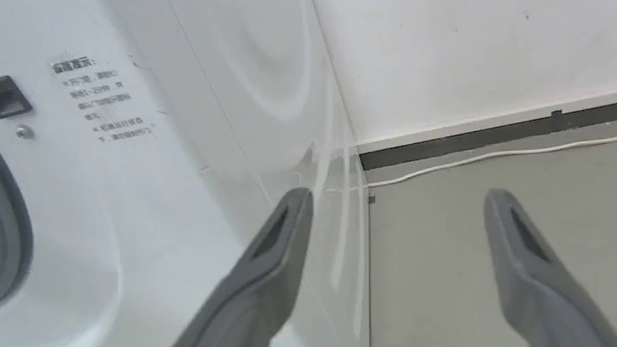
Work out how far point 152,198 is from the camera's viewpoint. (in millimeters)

roughly 273 millimeters

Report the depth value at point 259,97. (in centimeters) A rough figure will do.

roughly 36 centimeters

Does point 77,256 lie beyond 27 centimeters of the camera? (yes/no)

yes

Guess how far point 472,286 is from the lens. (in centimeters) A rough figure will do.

roughly 60 centimeters

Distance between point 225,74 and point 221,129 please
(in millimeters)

roughly 45 millimeters

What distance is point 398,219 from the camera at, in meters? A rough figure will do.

roughly 0.76 meters

